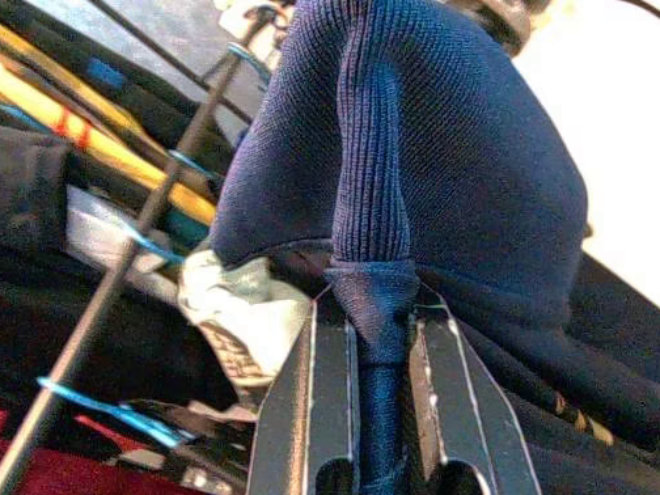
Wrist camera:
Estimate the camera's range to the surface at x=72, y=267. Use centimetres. 55.6 centimetres
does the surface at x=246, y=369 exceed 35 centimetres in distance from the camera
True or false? true
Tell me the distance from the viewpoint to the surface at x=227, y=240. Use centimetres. 12.1 centimetres
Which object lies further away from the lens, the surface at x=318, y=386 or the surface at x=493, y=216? the surface at x=493, y=216
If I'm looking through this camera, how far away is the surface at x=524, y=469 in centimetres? 6.5 centimetres
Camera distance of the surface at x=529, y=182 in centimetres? 10.8 centimetres
